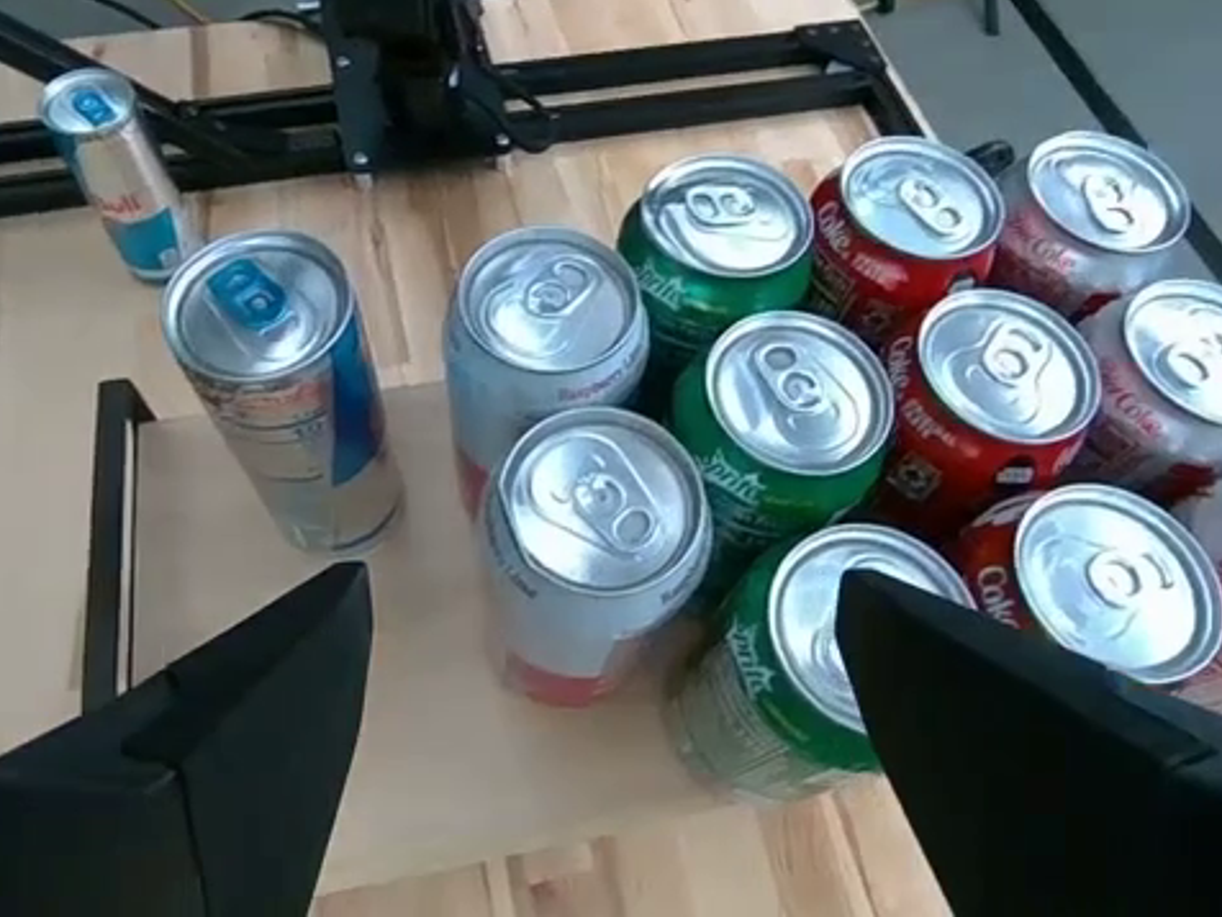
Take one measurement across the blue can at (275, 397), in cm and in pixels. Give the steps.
Real span ≈ 5.0 cm
Endpoints: (211, 419), (370, 367)
Span in the image = sqrt((370 - 211)^2 + (419 - 367)^2) = 167 px
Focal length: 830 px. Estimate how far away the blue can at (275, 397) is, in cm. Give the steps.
Depth = focal length * real span / span in the image = 830 * 5.0 / 167 = 24.9 cm
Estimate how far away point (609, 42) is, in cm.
70.4
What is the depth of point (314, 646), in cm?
8.2
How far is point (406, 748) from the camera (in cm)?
30.2
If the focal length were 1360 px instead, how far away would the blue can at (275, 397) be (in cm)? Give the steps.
Depth = focal length * real span / span in the image = 1360 * 5.0 / 167 = 40.7 cm
